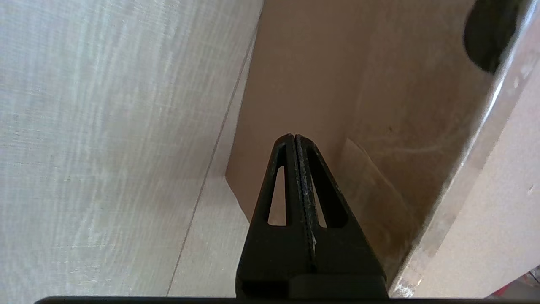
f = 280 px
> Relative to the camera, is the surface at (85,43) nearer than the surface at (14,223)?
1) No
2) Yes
2
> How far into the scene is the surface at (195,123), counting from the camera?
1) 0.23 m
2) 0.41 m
1
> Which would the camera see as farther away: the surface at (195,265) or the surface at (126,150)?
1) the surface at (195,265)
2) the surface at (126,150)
1
